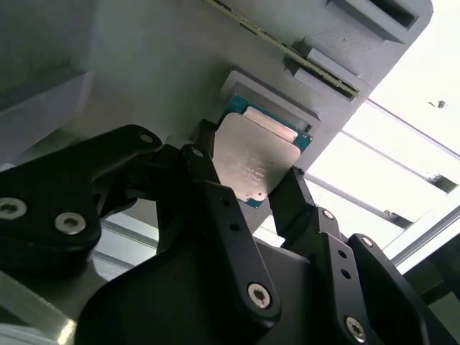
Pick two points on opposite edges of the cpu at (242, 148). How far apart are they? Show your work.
Actual span ≈ 4.2 cm
Edge pixels: (215, 133), (285, 173)
Apparent span = √((285 - 215)² + (173 - 133)²) = 81 px
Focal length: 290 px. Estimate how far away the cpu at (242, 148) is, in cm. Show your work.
Depth = focal length · actual span / apparent span = 290 · 4.2 / 81 = 15.0 cm
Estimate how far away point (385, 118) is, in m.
0.174
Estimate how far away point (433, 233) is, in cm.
21.7
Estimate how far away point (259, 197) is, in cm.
15.5
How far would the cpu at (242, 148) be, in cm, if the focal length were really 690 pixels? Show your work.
Depth = focal length · actual span / apparent span = 690 · 4.2 / 81 = 35.8 cm
